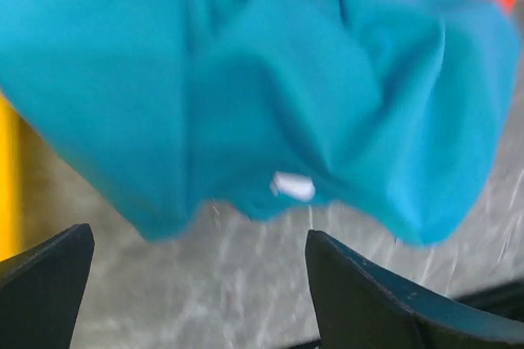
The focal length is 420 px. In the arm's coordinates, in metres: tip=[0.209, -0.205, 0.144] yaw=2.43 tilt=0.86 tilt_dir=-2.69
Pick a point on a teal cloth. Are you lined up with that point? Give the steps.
Teal cloth: at (187, 73)
Going straight down, the gripper lands at: (143, 206)
Gap right in the picture ≈ 0.016 m
Gap up in the picture ≈ 0.067 m
Picture right, in the arm's axes = (cos(yaw), sin(yaw)) = (cos(2.43), sin(2.43)) = (-0.757, 0.653)
Picture up, in the arm's axes = (-sin(yaw), cos(yaw)) = (-0.653, -0.757)
Move = gap right × picture right + gap up × picture up = 0.016 × (-0.757, 0.653) + 0.067 × (-0.653, -0.757) = (-0.056, -0.040) m
New position = tip + move = (0.209, -0.205) + (-0.056, -0.040) = (0.153, -0.245) m
Distance to move = √((-0.056)² + (-0.040)²) = 0.069 m
Lined up (within 0.02 m)? 0.069 ≥ 0.02, so no
